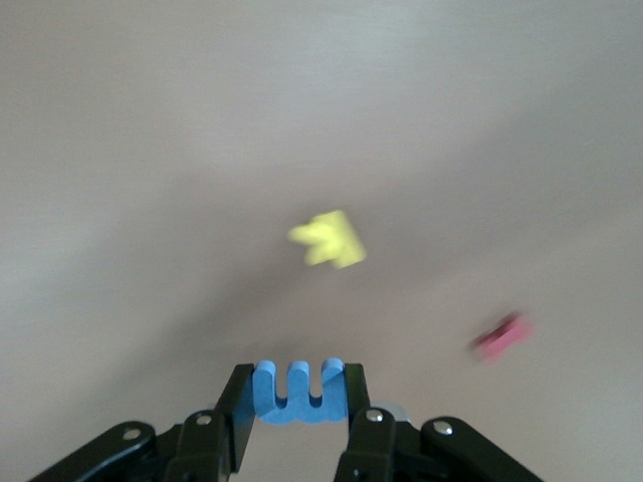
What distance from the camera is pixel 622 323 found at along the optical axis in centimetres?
25.5

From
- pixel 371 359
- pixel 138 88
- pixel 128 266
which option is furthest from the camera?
pixel 371 359

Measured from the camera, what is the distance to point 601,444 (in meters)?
0.277

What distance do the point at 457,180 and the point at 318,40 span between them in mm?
108

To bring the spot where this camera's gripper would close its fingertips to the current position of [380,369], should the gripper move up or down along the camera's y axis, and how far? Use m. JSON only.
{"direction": "down", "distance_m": 0.021}

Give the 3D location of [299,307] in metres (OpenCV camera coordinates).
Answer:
(-0.014, 0.039, 0.234)

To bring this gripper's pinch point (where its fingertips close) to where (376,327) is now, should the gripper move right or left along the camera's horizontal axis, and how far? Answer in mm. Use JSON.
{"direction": "right", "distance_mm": 44}

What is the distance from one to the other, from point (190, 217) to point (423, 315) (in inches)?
5.95

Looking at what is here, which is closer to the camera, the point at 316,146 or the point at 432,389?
the point at 316,146

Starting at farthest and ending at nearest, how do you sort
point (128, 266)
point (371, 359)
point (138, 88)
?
point (371, 359) > point (128, 266) > point (138, 88)

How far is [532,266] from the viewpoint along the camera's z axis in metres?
0.240

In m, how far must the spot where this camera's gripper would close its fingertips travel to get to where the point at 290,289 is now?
0.075

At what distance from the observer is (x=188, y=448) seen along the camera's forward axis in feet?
0.328

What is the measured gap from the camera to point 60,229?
0.213 meters

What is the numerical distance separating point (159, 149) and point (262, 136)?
0.056 meters

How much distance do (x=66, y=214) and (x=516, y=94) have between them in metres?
0.258

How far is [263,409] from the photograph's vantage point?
5.88 inches

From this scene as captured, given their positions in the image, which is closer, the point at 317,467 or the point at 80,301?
the point at 80,301

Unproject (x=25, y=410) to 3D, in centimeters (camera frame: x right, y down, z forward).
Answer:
(-18.2, 10.3, 23.6)

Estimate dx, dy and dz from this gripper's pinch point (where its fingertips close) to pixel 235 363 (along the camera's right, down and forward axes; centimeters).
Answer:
(-4.3, 1.5, 7.6)

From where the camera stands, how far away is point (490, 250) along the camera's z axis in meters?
0.236

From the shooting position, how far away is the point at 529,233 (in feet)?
0.772

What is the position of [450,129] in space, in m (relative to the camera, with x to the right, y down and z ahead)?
(0.071, -0.064, 0.217)

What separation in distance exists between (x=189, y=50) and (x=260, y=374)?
16.3 cm

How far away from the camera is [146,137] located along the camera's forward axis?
8.09 inches

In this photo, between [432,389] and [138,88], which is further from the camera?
[432,389]

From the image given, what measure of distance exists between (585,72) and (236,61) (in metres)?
0.192
